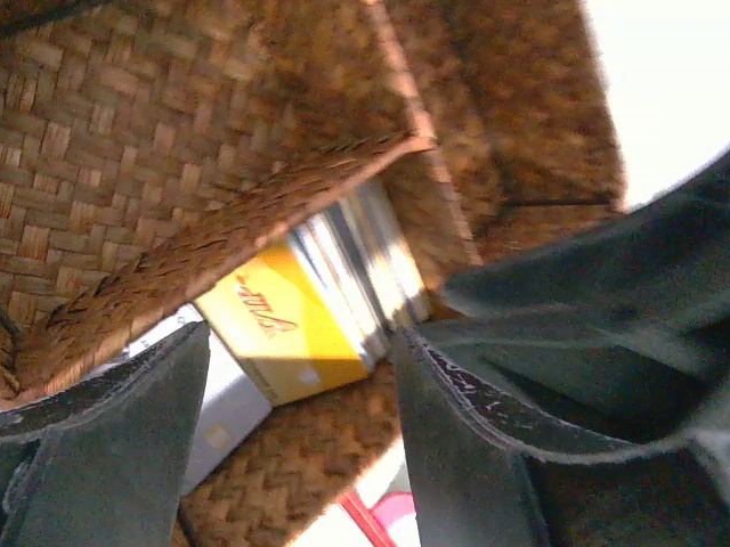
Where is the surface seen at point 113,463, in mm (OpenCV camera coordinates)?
(-41, 31, 77)

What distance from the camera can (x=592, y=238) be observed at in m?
0.17

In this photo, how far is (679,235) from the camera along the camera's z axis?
0.15 meters

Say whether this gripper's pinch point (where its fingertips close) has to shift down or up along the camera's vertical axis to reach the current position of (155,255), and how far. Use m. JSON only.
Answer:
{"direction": "up", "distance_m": 0.025}

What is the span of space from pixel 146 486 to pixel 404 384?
0.07 meters

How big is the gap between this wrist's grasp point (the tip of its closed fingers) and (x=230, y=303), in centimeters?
6.4

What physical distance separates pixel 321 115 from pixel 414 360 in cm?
14.8

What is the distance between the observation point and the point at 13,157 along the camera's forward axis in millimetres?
167

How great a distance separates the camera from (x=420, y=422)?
4.21 inches

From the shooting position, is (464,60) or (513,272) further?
(464,60)

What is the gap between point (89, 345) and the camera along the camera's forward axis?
0.13 m

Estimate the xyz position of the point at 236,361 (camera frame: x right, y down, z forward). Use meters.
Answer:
(-0.058, 0.040, 0.217)

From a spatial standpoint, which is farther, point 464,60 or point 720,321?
point 464,60

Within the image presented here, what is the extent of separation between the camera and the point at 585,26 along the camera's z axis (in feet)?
0.76

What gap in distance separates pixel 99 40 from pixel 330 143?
0.338 ft

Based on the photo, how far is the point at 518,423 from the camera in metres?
0.08

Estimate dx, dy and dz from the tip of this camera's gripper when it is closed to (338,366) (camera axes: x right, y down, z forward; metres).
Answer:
(0.007, 0.023, 0.071)

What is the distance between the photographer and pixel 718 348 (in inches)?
4.34

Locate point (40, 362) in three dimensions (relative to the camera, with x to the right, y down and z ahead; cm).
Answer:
(-9.3, 2.6, 13.2)

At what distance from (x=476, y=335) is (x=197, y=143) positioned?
14.0 centimetres

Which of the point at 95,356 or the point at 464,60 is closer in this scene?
the point at 95,356

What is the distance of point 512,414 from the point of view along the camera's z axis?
84mm

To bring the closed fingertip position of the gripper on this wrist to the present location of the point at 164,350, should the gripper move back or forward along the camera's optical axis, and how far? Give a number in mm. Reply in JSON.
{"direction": "back", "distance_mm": 37}

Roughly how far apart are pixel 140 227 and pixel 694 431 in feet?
0.63

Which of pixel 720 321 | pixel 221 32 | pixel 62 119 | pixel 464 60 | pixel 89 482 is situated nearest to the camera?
pixel 89 482

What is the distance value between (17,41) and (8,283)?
0.09 m

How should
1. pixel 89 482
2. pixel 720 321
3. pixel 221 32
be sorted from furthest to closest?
pixel 221 32, pixel 720 321, pixel 89 482
